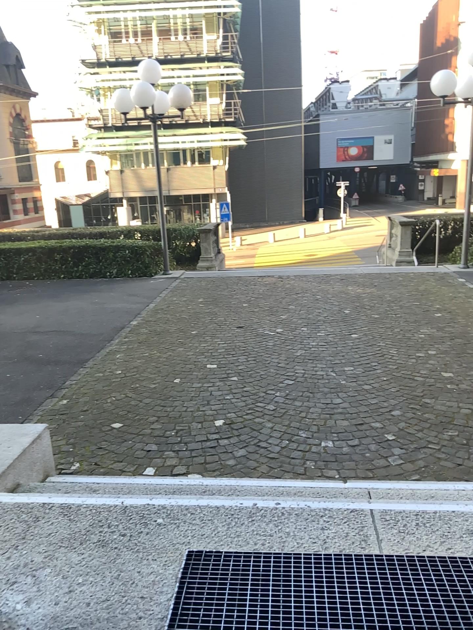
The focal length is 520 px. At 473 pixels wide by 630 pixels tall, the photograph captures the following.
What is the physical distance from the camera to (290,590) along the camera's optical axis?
6.28 ft

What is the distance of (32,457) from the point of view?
10.3 feet

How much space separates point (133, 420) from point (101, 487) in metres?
1.61

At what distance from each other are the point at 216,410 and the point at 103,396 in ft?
3.70

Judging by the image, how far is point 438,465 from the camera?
11.2 ft

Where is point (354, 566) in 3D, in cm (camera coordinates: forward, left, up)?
(202, -46, -100)

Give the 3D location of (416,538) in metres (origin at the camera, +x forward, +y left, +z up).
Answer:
(2.17, -0.75, -0.96)

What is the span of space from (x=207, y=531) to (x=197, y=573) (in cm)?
27

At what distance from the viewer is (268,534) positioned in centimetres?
225

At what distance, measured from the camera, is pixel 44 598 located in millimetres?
1955

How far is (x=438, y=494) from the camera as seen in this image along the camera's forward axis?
8.25 feet

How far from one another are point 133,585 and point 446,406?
3164 mm

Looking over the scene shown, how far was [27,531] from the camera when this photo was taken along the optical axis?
234 cm

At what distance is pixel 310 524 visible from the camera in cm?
231

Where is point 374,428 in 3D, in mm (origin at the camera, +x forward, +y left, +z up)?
(4027, -1071, -927)

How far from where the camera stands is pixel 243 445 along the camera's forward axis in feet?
12.6
